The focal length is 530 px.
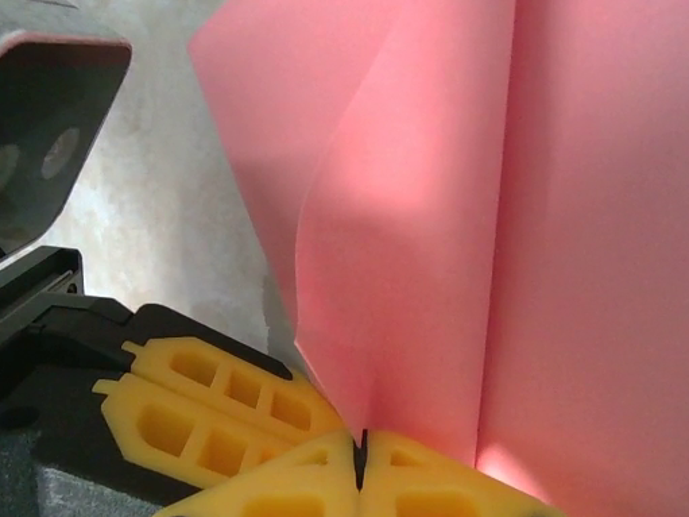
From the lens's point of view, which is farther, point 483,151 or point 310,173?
point 310,173

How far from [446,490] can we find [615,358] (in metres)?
0.03

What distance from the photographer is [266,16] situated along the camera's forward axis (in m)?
0.12

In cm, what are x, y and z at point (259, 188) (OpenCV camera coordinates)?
(-2.1, -1.8, 13.4)

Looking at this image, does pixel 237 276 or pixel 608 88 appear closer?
pixel 608 88

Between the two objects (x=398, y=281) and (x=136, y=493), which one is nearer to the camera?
(x=136, y=493)

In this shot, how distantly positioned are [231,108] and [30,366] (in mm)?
75

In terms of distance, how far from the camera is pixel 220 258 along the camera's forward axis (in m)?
0.16

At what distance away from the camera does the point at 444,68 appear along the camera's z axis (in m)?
0.09

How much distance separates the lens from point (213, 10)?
13.3cm

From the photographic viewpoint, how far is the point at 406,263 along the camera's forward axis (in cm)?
10.4

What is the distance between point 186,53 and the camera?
0.484 feet

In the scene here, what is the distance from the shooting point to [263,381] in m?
0.12

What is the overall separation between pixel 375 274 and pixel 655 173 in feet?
0.18

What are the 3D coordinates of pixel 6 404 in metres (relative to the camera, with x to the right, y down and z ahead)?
(-0.058, 0.025, 0.091)

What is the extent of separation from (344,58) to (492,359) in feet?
0.21

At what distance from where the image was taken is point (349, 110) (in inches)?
4.14
